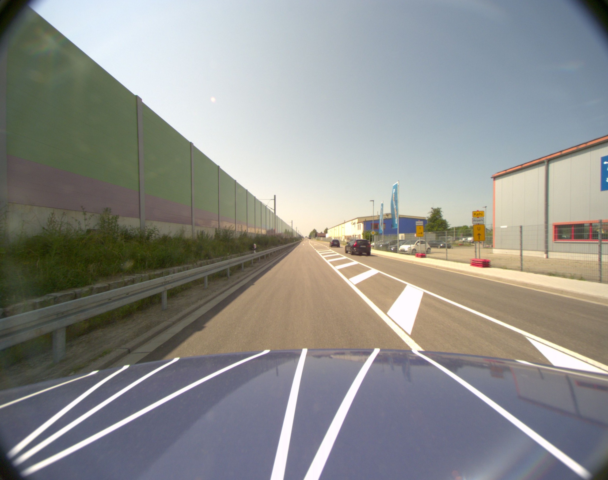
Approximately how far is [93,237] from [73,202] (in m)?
1.08

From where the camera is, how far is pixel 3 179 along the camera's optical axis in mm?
4435

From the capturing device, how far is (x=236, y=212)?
1915 centimetres

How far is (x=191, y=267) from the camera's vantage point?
8565 mm

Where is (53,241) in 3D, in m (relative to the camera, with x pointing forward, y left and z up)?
(5.10, 6.01, 0.01)

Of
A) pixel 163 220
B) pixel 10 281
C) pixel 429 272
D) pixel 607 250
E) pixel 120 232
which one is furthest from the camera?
pixel 607 250

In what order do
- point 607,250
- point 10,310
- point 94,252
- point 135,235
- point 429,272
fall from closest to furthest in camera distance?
1. point 10,310
2. point 94,252
3. point 135,235
4. point 429,272
5. point 607,250

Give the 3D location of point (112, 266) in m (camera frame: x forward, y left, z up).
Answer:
(5.81, 5.24, -0.66)

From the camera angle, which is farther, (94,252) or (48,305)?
(94,252)

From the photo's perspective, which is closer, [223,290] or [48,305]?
[48,305]

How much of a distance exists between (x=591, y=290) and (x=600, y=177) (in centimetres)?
1250

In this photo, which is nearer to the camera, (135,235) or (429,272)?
(135,235)

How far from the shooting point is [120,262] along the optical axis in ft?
18.9

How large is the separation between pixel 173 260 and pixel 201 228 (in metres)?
5.26

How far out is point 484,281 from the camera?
8867 mm

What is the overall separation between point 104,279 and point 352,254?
2024 centimetres

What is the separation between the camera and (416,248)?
21539 millimetres

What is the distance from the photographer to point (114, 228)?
689cm

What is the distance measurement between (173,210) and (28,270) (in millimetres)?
6377

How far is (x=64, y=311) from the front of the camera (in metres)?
3.97

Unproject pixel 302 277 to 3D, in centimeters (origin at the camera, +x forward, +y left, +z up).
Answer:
(945, 12, -155)

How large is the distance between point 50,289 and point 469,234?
1655cm

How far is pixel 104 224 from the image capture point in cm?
663
